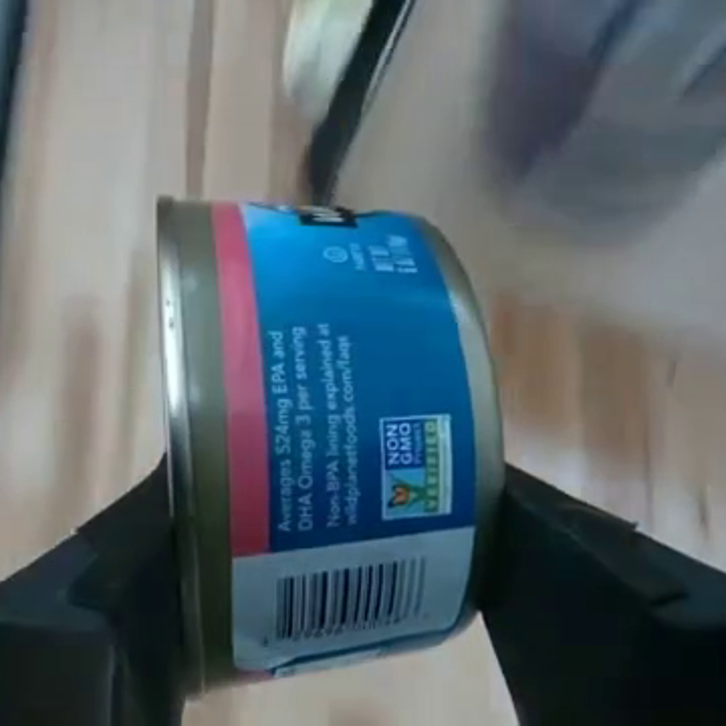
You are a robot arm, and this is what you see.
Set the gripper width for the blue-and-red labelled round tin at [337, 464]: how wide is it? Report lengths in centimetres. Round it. Approximately 4 cm.
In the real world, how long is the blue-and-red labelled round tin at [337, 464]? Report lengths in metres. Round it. Approximately 0.06 m.
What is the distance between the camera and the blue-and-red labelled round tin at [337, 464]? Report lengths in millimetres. It's about 80 mm away.
